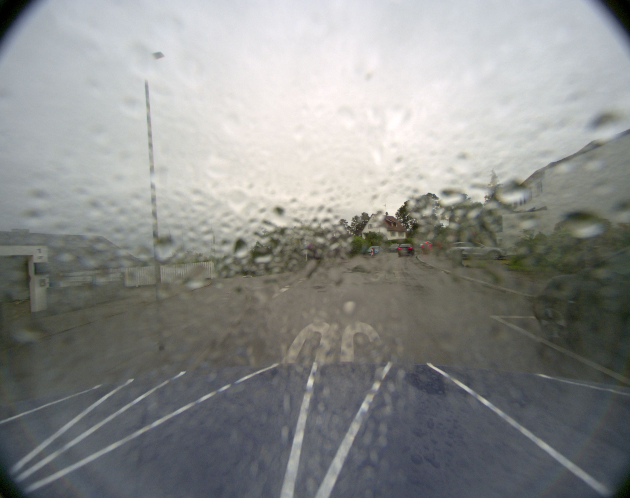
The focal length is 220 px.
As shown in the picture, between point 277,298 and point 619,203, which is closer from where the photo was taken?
point 277,298

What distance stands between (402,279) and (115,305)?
11.9 m

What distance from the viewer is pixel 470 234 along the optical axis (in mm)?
21916

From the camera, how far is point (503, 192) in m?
26.3

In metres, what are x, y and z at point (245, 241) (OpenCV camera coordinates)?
(-24.93, -3.67, 77.48)

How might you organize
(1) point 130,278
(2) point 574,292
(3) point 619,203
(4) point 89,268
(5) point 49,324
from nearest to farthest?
(2) point 574,292 → (5) point 49,324 → (1) point 130,278 → (4) point 89,268 → (3) point 619,203

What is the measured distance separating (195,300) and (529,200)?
106 feet

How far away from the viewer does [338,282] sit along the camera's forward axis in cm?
1075

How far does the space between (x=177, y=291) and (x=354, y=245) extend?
24.7m

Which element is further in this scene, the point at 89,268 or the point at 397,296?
the point at 89,268

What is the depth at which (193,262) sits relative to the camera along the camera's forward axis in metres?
12.8

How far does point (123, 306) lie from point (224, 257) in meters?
22.3

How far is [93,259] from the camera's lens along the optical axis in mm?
15221

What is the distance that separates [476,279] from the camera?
9.58 m

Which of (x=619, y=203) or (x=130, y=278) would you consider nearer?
(x=130, y=278)

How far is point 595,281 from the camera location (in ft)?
9.19

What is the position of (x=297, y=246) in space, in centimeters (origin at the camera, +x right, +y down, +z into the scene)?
(-187, -45, 2195)

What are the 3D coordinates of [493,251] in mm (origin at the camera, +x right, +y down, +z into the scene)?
(13949, 34, 17462)

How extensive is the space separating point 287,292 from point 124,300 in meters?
6.42

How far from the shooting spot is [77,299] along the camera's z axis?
7.61 m

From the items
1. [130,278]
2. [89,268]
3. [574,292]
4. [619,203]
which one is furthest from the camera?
[619,203]

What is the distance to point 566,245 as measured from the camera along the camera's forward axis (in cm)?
926

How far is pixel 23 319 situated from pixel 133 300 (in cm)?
511
